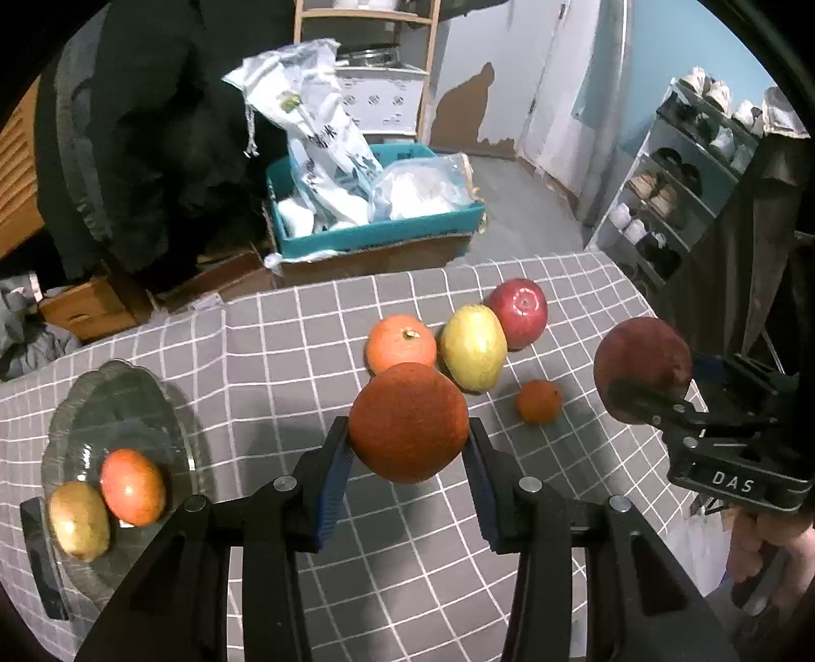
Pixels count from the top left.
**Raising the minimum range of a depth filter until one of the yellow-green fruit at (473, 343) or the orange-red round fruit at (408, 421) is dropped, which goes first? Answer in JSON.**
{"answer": "the orange-red round fruit"}

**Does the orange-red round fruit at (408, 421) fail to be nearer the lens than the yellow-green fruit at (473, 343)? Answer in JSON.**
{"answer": "no"}

